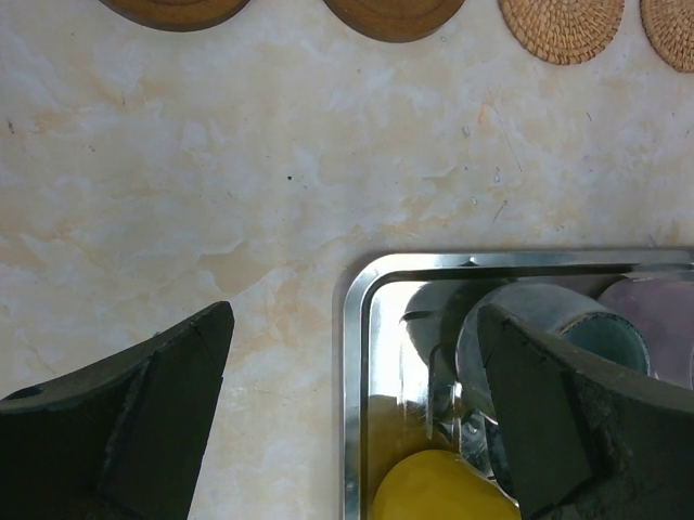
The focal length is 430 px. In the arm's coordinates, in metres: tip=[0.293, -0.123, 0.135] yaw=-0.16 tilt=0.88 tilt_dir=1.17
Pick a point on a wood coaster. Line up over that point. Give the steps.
Wood coaster: at (386, 21)
Spot straight below the gripper: (305, 286)
Error right in the picture ~ 0.049 m
Error up in the picture ~ 0.162 m
Picture right, in the arm's axes = (cos(yaw), sin(yaw)) = (cos(-0.16), sin(-0.16)) = (0.987, -0.159)
Picture up, in the arm's axes = (-sin(yaw), cos(yaw)) = (0.159, 0.987)
Move = error right * picture right + error up * picture up = 0.049 * (0.987, -0.159) + 0.162 * (0.159, 0.987) = (0.074, 0.152) m
Target = tip + move = (0.293, -0.123) + (0.074, 0.152) = (0.367, 0.029) m
Distance to move = sqrt(0.074**2 + 0.152**2) = 0.169 m
Lined up to begin with (within 0.02 m)? 0.169 >= 0.02, so no
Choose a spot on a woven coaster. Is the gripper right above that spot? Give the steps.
Woven coaster: at (562, 31)
Spot straight below the gripper: (305, 286)
Error right in the picture ~ 0.182 m
Error up in the picture ~ 0.175 m
Picture right, in the arm's axes = (cos(yaw), sin(yaw)) = (cos(-0.16), sin(-0.16)) = (0.987, -0.159)
Picture up, in the arm's axes = (-sin(yaw), cos(yaw)) = (0.159, 0.987)
Move = error right * picture right + error up * picture up = 0.182 * (0.987, -0.159) + 0.175 * (0.159, 0.987) = (0.207, 0.144) m
Target = tip + move = (0.293, -0.123) + (0.207, 0.144) = (0.500, 0.021) m
Distance to move = sqrt(0.207**2 + 0.144**2) = 0.252 m
Lined up (within 0.02 m)? 0.252 >= 0.02, so no
